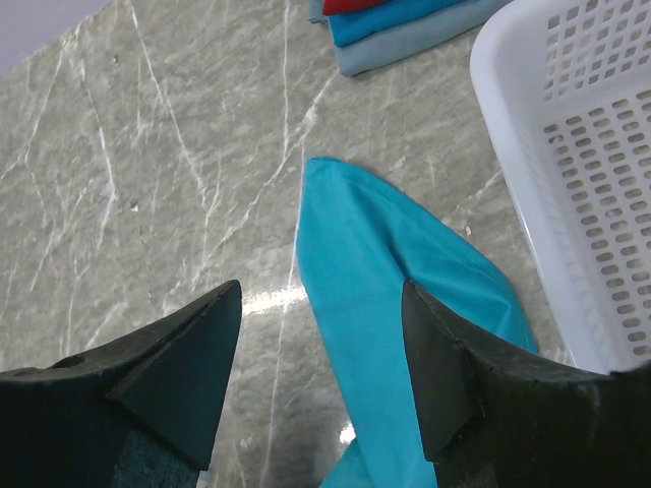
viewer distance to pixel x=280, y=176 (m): 0.39
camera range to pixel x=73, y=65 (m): 0.53
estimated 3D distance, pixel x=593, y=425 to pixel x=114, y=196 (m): 0.52
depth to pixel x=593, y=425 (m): 0.04
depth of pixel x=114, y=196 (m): 0.47
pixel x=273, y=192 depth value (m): 0.39
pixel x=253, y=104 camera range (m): 0.42
